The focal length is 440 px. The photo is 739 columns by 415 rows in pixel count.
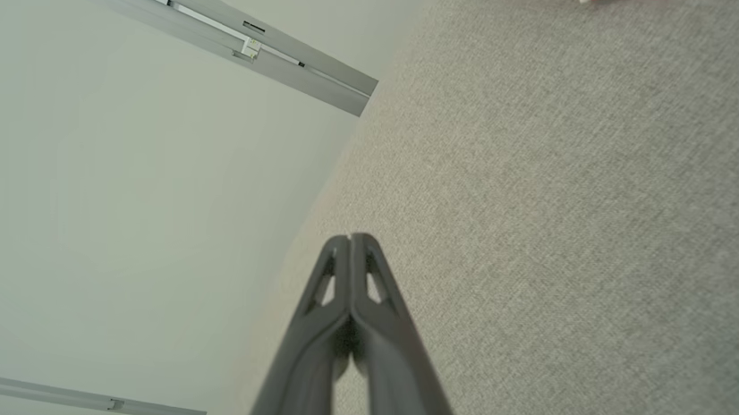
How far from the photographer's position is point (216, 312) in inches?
36.28

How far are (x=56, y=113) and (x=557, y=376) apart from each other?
2.413 ft

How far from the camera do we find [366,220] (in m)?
0.338

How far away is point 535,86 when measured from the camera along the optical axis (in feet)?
0.756

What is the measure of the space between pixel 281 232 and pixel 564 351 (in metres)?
0.717

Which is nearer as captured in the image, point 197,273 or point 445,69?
point 445,69

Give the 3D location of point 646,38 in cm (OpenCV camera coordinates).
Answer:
(11.2, -6.8, 18.5)

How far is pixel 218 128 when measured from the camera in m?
0.706

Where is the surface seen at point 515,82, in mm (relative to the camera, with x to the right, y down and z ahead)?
(78, -67, 243)

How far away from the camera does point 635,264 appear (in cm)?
16.2

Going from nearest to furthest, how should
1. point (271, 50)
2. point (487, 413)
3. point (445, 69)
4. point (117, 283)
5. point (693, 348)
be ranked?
point (693, 348)
point (487, 413)
point (445, 69)
point (271, 50)
point (117, 283)

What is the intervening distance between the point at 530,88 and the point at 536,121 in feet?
0.073

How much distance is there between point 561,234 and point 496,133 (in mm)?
75

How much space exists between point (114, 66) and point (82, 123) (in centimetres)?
10.8

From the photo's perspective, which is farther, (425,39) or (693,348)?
(425,39)

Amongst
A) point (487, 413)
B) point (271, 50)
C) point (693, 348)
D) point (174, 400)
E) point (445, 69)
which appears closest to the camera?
point (693, 348)

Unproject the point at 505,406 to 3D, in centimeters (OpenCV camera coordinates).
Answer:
(5.6, 8.3, 18.7)

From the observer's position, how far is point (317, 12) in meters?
0.645

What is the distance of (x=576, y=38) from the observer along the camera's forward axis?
217 mm

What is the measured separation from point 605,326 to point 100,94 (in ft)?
2.315

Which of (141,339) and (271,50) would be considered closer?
(271,50)

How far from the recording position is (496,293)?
0.681 feet

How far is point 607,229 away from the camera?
174 millimetres
